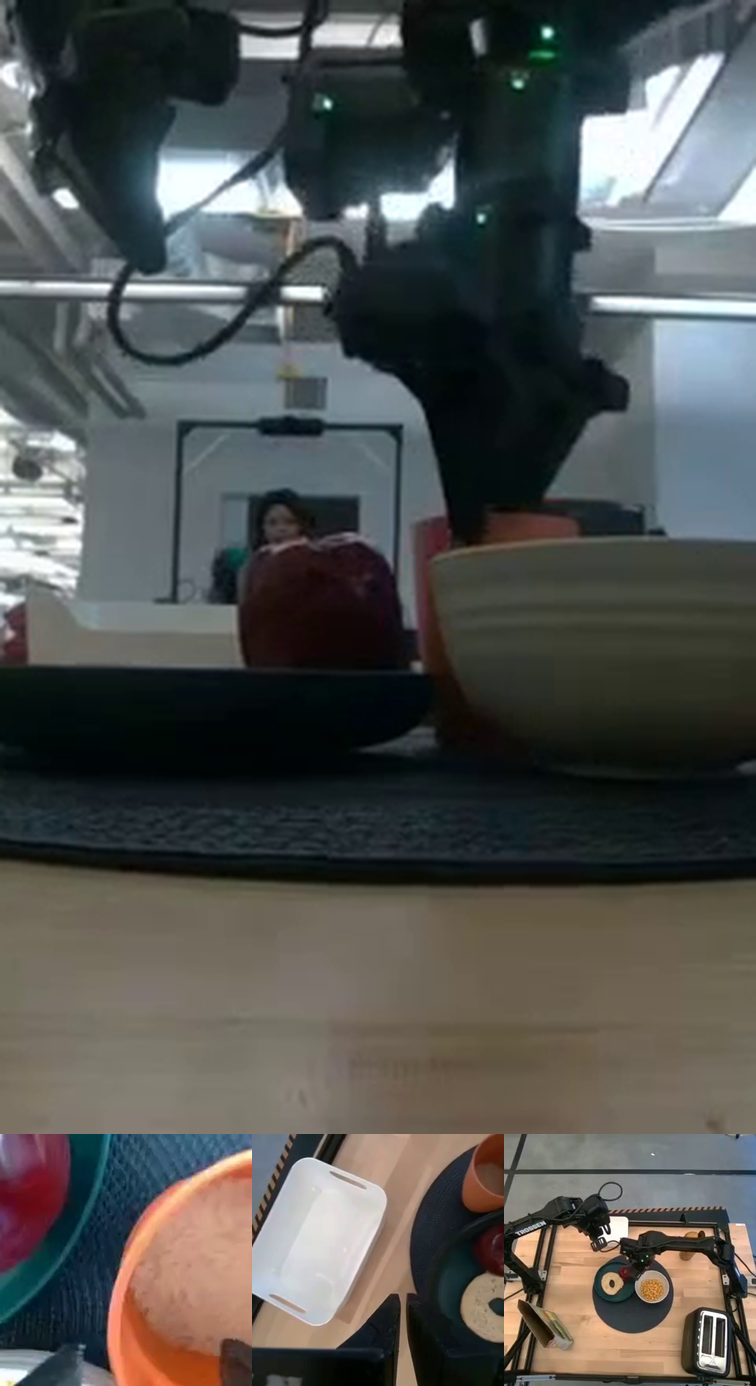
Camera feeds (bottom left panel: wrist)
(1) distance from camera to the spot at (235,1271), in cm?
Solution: The spot at (235,1271) sits about 17.0 cm away.
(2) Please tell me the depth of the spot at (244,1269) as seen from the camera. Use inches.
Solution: The depth is 6.7 in.
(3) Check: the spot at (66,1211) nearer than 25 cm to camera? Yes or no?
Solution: yes
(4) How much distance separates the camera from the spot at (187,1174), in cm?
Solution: Estimated at 18.4 cm.
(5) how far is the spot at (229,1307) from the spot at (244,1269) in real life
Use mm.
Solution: About 16 mm.
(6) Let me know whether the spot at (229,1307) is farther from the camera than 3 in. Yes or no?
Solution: yes
